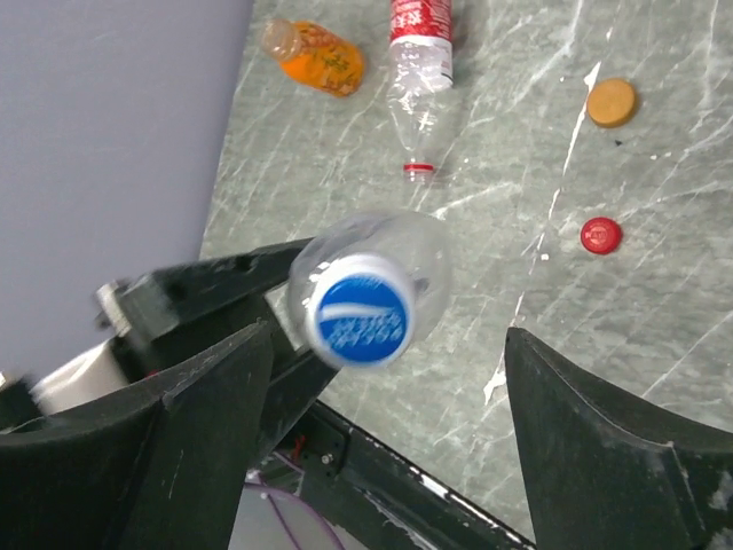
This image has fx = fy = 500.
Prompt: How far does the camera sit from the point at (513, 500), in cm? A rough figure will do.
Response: It's about 46 centimetres away.

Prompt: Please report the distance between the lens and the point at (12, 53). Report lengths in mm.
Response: The point at (12, 53) sits about 556 millimetres away.

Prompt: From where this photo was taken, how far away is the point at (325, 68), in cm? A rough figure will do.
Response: 54 centimetres.

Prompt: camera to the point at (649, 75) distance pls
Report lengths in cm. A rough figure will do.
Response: Close to 39 centimetres.

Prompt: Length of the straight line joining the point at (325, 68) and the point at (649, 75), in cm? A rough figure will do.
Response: I'd say 32 centimetres.

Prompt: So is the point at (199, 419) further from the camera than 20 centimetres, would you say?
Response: No

